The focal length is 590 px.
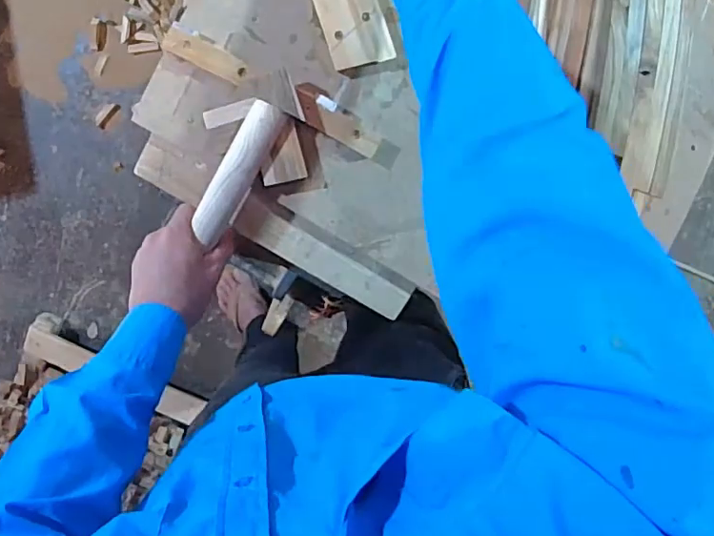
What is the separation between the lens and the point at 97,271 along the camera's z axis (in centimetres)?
143.3

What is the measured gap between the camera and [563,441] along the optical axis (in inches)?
9.09

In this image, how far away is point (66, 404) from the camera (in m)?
0.442

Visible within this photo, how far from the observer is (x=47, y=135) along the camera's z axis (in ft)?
4.529

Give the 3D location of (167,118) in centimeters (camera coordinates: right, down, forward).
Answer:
(-19.6, -15.8, 58.2)

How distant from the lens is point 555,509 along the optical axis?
209 mm

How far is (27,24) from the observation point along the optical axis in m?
1.307

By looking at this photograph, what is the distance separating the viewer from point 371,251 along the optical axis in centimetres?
62.8

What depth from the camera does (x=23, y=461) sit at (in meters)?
0.385

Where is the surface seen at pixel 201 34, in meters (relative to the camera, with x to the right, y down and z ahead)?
(-0.151, -0.240, 0.555)

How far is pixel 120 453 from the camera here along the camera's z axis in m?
0.440

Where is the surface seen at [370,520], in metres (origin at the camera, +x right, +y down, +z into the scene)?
(0.013, 0.122, 0.272)
